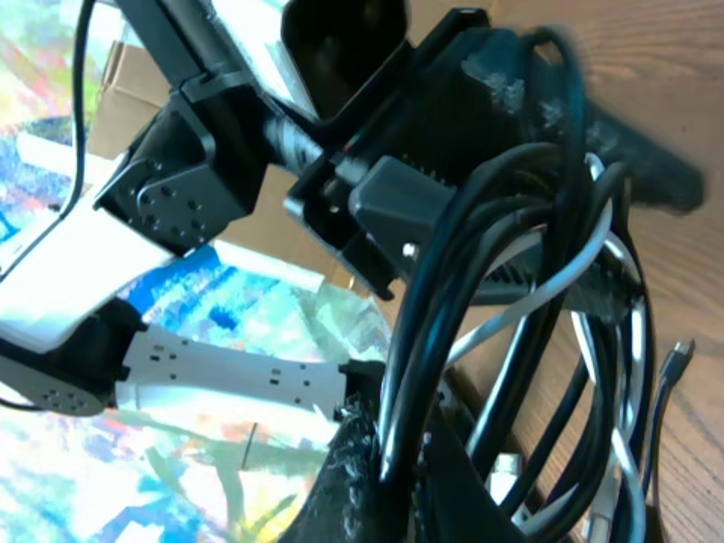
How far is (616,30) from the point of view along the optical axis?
53.2 cm

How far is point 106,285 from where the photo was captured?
0.305 metres

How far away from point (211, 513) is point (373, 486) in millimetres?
1241

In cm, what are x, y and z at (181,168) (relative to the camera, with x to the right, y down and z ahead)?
(-8.6, -4.9, 23.6)

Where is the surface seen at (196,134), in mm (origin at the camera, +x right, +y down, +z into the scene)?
(-79, -65, 236)

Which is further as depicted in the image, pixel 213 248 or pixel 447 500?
pixel 213 248

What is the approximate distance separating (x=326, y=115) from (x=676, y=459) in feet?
1.064

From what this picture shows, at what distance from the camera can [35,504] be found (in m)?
1.050

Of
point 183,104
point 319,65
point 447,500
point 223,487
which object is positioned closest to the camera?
point 447,500

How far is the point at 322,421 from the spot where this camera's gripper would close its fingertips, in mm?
364

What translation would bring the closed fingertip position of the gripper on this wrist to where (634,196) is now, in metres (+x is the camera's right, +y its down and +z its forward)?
(0.077, -0.056, 0.046)

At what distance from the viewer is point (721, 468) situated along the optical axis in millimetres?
288

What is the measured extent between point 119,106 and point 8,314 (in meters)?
0.643

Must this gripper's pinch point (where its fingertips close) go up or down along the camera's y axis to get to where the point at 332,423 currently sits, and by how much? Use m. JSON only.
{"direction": "down", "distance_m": 0.102}

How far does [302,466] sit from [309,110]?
113.3cm

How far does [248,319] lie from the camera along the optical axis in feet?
3.441

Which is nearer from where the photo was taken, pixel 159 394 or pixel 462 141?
pixel 462 141

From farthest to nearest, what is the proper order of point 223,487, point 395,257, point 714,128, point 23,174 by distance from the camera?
point 223,487 > point 23,174 > point 714,128 > point 395,257

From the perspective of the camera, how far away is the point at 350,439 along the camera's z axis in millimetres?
84

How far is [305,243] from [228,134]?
77.8 cm

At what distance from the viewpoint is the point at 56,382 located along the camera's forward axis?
0.369 m

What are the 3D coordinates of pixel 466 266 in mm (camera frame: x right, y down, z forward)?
(18, -1, 85)

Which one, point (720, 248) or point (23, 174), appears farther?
point (23, 174)

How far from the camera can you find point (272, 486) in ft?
3.761

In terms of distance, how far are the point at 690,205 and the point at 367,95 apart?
10.1cm

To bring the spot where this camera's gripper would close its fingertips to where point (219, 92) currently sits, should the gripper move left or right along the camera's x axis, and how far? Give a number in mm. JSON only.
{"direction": "left", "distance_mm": 66}

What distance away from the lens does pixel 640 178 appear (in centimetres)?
13.4
